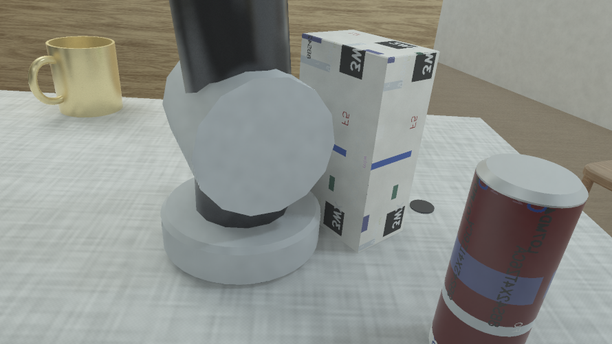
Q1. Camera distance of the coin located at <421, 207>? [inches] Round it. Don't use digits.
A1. seventeen inches

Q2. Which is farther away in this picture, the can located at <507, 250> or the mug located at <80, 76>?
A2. the mug

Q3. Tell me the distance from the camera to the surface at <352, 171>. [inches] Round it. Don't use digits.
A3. fourteen inches

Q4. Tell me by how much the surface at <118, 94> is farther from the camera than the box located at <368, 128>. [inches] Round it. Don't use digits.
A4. twelve inches

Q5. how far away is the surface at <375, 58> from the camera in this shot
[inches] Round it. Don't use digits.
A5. twelve inches

